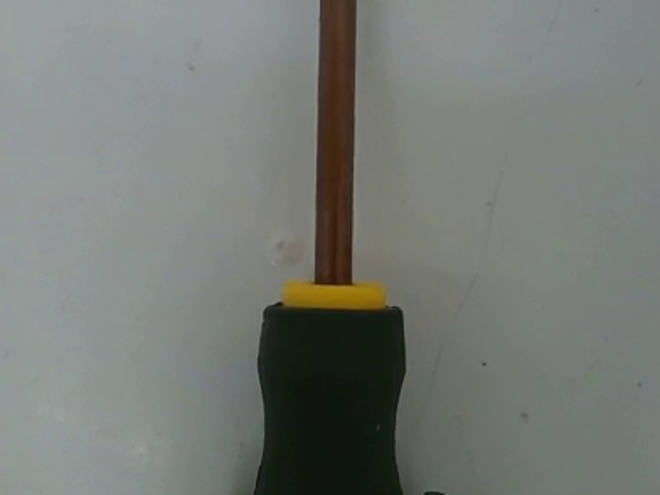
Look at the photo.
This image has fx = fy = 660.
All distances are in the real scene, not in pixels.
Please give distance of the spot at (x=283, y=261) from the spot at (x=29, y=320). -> I get 4.0 cm.
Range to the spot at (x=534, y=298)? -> I'd estimate 9.7 cm.
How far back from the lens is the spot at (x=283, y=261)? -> It's 9.8 cm away.
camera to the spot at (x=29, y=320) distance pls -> The depth is 9.8 cm.
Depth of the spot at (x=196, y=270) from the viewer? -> 9.8 cm.
